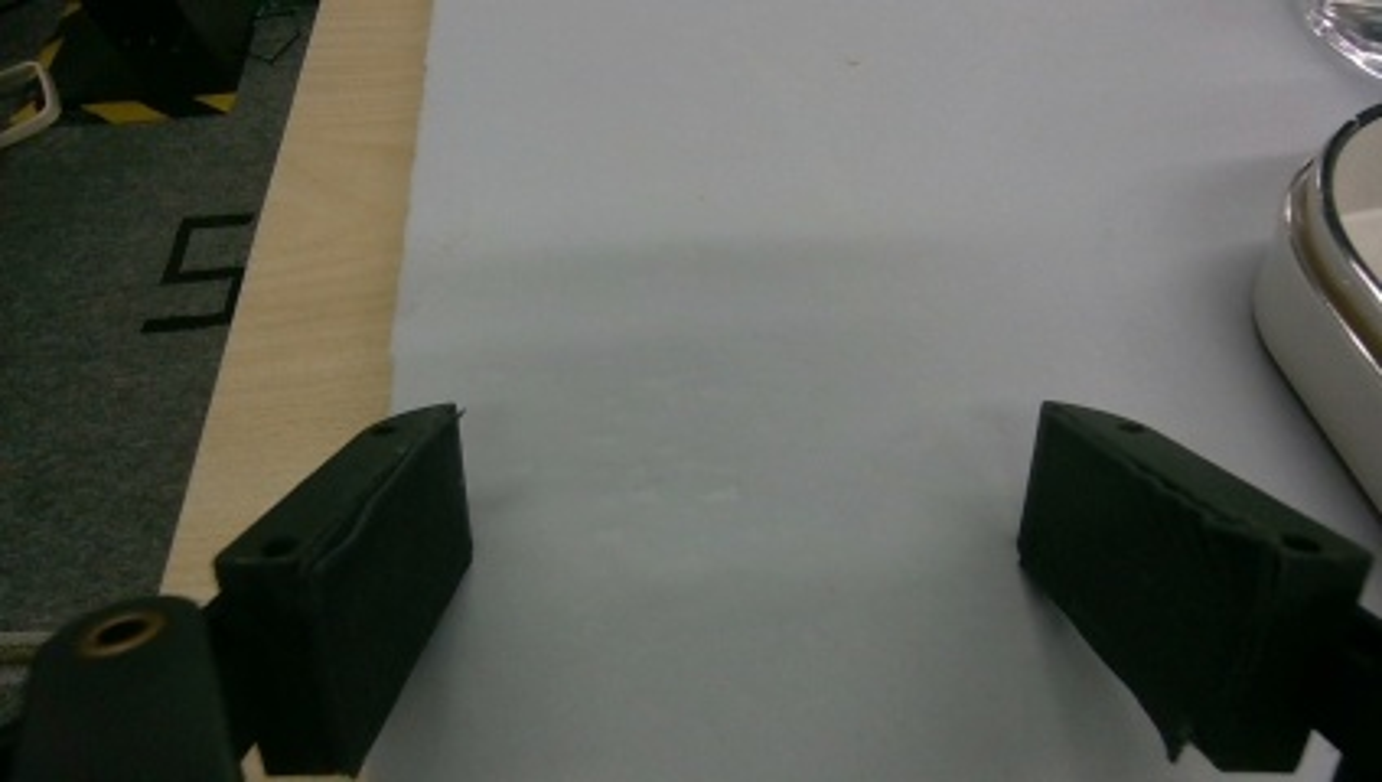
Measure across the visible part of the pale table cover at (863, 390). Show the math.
Actual size ≈ 14.6 cm
Edges: (396, 390), (1285, 390)
Size in the image = 1285 − 396 = 889 px
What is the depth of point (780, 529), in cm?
10.5
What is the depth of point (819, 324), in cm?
12.3
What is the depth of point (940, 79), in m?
0.153
